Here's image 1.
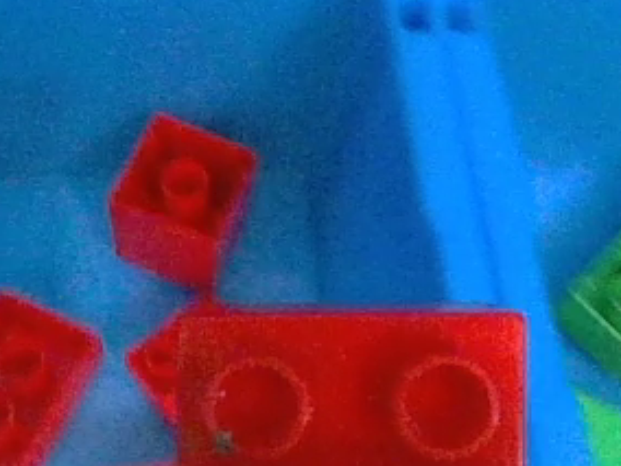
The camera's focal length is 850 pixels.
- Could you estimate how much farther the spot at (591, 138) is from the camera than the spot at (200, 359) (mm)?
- by 218 millimeters
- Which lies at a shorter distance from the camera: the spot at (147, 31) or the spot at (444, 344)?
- Pretty sure it's the spot at (444, 344).
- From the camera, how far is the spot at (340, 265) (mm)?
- 239 millimeters.
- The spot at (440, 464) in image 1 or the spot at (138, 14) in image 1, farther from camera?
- The spot at (138, 14) in image 1 is further.
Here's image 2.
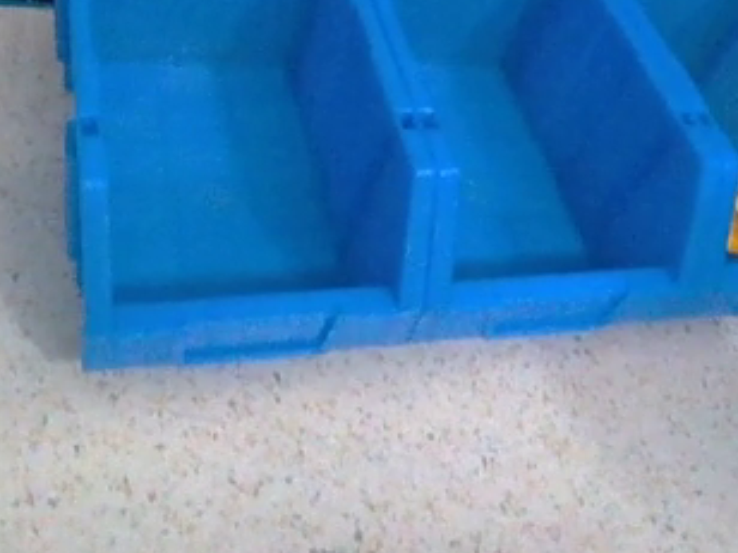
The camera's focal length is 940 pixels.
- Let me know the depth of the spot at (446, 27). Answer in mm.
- Looks like 603 millimeters.
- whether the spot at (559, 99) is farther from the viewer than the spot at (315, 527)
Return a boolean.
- true
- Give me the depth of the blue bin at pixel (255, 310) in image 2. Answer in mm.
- Looks like 409 millimeters.
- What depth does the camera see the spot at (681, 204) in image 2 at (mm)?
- It's roughly 470 millimeters from the lens.
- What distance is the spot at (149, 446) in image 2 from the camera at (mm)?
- Close to 424 millimeters.
